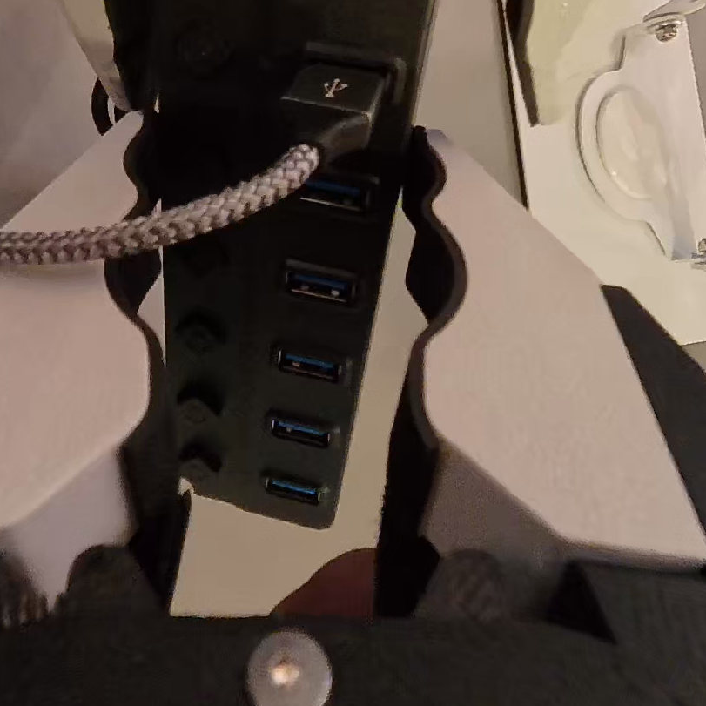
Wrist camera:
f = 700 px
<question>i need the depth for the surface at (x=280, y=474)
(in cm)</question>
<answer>about 17.5 cm</answer>
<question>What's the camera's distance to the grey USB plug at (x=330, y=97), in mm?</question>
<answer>about 98 mm</answer>
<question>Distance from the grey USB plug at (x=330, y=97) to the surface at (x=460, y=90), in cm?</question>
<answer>about 25.7 cm</answer>
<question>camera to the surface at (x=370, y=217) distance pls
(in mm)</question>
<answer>about 125 mm</answer>
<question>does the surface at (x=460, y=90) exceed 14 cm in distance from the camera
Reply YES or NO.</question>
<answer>YES</answer>
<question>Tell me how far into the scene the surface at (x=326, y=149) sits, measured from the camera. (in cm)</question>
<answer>about 9.6 cm</answer>
